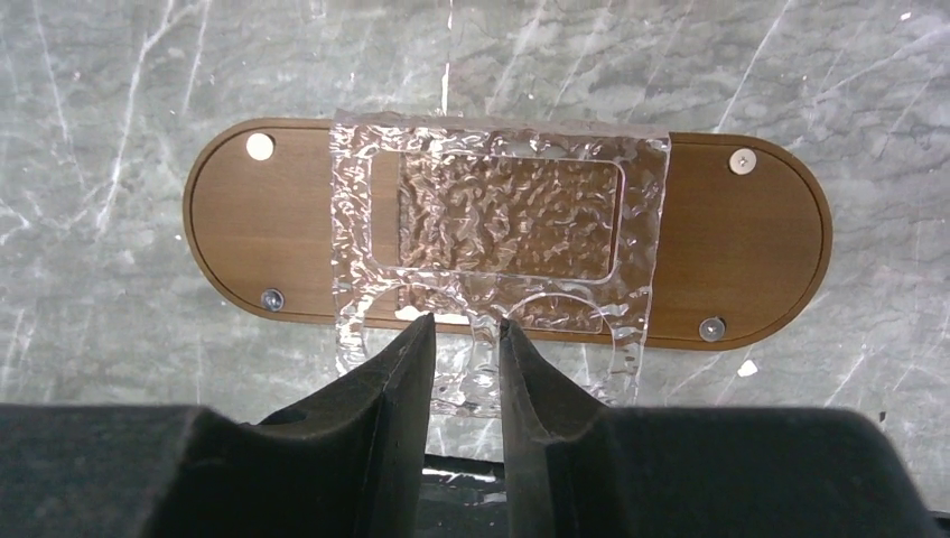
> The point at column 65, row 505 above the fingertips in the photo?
no
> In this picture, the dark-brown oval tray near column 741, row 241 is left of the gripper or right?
right
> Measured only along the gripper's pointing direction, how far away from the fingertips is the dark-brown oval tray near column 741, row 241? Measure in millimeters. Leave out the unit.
70
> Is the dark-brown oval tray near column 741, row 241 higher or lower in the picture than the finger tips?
higher
